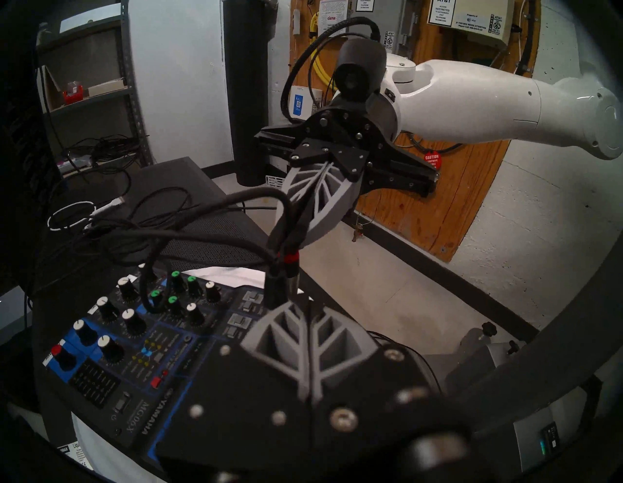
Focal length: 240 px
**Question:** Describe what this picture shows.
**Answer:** A robot gripper in the foreground and a white robot arm with a second gripper meet beside an audio mixer and black cables, with a shelf and a wooden panel of wall boxes behind.

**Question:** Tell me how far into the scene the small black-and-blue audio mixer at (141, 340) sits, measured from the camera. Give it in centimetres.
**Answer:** The small black-and-blue audio mixer at (141, 340) sits about 15.8 cm away.

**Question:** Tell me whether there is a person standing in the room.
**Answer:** No, there is no person in view.

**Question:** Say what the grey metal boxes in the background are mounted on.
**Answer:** A wooden panel on the wall

